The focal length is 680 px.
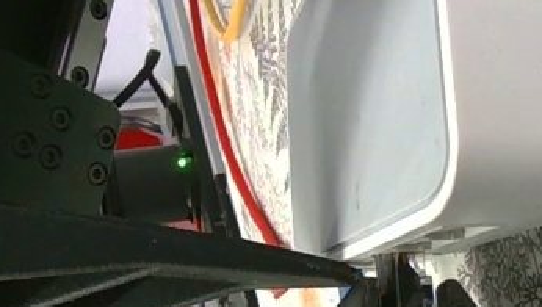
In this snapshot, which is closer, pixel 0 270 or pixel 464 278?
pixel 0 270

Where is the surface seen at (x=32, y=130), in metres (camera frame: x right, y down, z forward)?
(-0.056, -0.005, 0.178)

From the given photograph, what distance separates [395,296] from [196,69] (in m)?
0.439

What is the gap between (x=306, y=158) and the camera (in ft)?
0.554

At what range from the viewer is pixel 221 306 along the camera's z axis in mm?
557

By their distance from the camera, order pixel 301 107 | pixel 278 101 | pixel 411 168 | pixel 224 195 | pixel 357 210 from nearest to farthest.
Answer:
pixel 411 168 → pixel 357 210 → pixel 301 107 → pixel 278 101 → pixel 224 195

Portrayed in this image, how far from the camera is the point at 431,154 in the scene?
0.094 metres

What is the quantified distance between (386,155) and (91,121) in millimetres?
103

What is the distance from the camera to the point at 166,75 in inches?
27.73

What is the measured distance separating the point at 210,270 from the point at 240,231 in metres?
0.323

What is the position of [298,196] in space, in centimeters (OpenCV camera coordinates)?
(0.7, 1.1, 17.6)

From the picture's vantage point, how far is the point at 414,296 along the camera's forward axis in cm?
13.1

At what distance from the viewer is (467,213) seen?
92 mm

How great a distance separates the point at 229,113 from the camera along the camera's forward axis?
43.0cm

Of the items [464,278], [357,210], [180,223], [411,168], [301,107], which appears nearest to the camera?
[411,168]

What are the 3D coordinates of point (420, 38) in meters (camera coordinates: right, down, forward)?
(0.022, -0.017, 0.100)

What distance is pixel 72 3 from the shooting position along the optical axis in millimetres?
198

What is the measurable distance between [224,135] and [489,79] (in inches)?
13.47

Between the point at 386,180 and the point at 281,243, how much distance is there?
0.749 ft

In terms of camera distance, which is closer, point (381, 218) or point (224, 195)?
point (381, 218)

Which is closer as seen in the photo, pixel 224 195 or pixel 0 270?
pixel 0 270

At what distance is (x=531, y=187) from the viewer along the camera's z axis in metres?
0.090

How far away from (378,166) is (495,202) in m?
0.029
